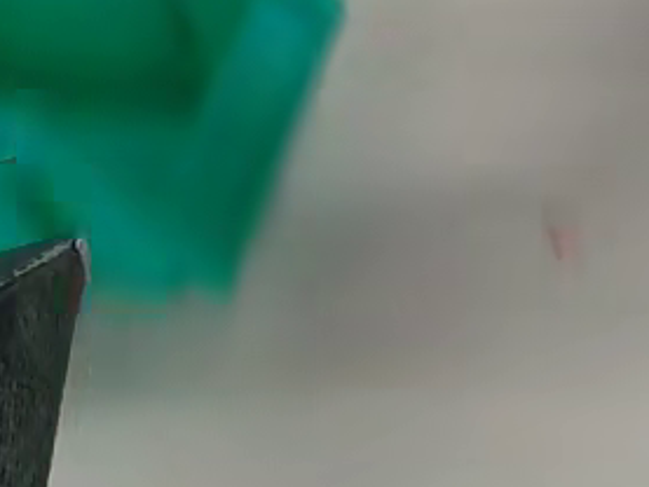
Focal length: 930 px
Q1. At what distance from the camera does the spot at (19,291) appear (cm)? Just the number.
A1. 8

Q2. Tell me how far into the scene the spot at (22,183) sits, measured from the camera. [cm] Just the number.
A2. 21

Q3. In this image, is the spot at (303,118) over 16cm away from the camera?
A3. yes

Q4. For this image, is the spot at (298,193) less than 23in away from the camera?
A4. yes

